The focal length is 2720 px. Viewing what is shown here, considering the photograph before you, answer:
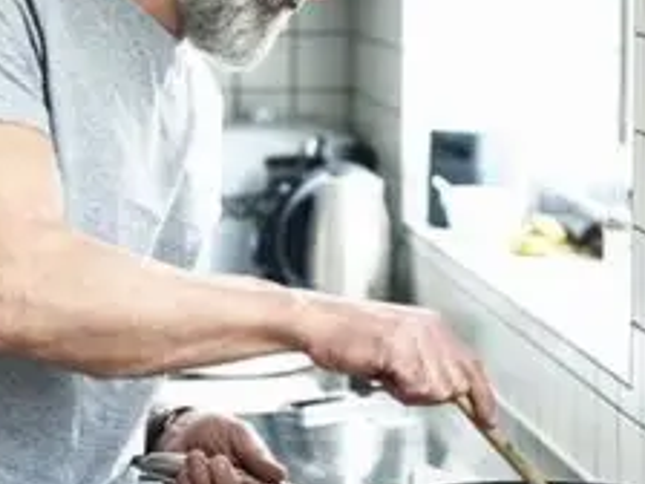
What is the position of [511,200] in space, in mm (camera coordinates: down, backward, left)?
(-55, -3591, -250)

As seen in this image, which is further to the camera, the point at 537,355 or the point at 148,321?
the point at 537,355

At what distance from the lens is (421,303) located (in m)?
3.72

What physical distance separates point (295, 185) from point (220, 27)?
5.60ft

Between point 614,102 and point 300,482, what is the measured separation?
3.50 feet

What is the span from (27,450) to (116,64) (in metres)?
0.32

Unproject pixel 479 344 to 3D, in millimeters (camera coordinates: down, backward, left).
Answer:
(126, -3358, -194)

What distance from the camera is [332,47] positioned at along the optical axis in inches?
169

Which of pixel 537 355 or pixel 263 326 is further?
pixel 537 355

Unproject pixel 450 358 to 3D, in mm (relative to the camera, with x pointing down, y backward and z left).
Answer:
(87, -2025, -95)

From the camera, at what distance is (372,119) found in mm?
4081

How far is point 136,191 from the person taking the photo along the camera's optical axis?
2210 millimetres

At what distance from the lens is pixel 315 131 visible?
4.17 metres

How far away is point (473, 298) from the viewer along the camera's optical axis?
338 cm

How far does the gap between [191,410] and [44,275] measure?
58 centimetres

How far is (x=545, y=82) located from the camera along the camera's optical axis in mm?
3774

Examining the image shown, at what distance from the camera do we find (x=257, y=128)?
413cm

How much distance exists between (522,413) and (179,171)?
900 mm

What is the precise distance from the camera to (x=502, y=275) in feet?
10.8

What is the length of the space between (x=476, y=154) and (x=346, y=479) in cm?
89
